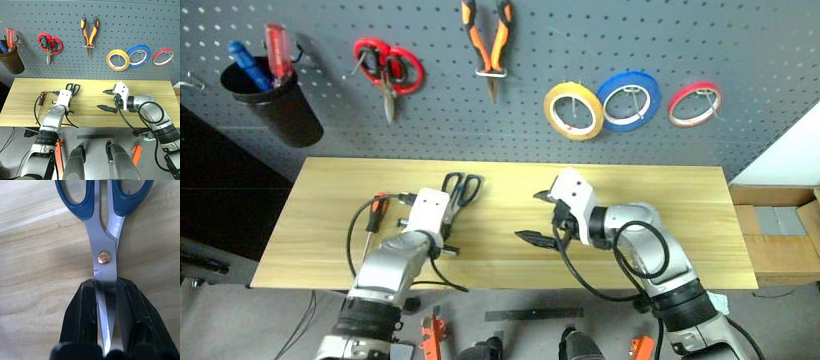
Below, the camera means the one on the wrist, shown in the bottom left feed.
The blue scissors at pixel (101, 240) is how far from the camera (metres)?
0.106
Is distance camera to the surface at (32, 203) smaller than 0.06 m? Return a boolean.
false
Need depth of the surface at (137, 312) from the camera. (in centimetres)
6.7
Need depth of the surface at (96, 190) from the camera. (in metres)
0.111
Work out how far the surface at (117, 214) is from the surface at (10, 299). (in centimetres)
12.1
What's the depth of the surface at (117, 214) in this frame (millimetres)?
106
